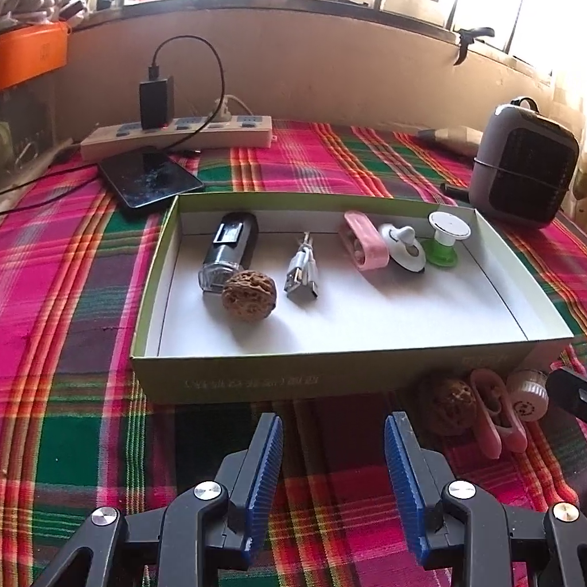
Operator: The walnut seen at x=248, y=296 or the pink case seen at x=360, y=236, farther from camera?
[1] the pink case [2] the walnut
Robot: [1]
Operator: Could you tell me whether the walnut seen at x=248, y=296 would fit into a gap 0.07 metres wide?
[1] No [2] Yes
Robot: [2]
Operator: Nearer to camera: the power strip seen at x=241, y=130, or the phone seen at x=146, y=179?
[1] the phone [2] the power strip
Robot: [1]
